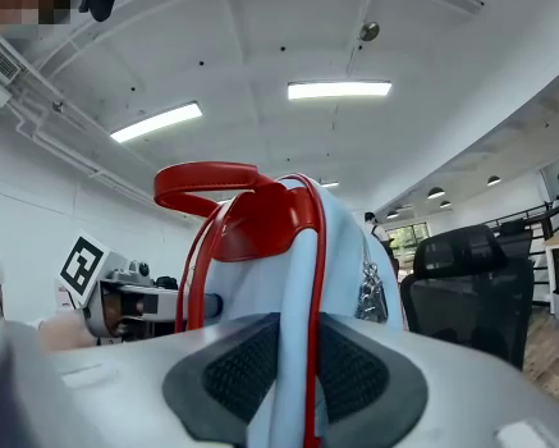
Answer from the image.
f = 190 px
The spot at (422, 318) is at a depth of 0.64 metres.
The z-distance from the camera to the spot at (273, 131) is 3.78 metres.
The spot at (394, 164) and the spot at (370, 49) sit about 2.66 metres from each other.
From where the picture was taken, the spot at (351, 59) is about 2.11 metres away.
The distance from the camera to the spot at (394, 164) is 3.91 metres.
The spot at (177, 228) is at a depth of 5.39 metres.
